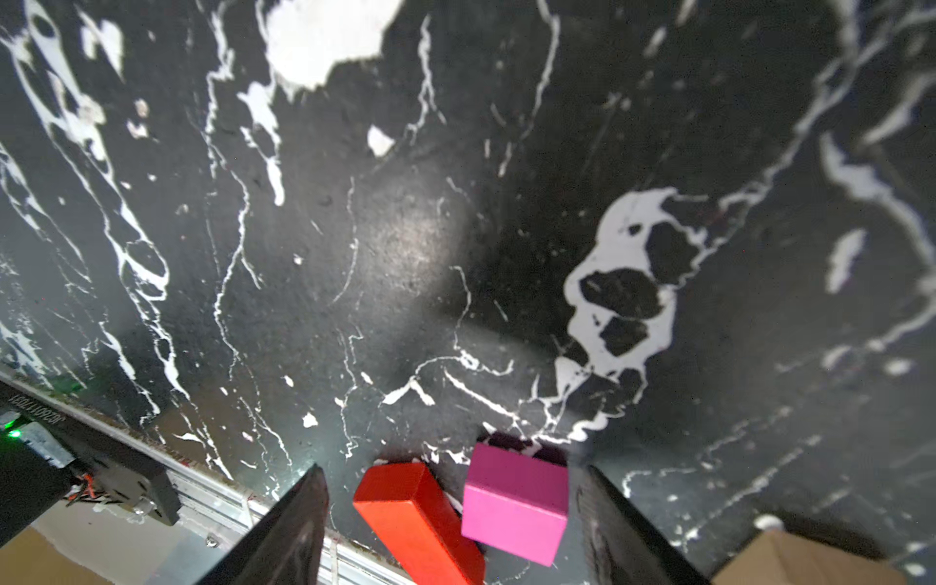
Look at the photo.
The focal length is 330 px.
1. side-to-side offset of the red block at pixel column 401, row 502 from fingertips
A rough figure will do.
Left: 2 centimetres
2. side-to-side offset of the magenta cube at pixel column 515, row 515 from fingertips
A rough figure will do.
Right: 2 centimetres
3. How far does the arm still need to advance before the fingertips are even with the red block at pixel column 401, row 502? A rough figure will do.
About 1 centimetre
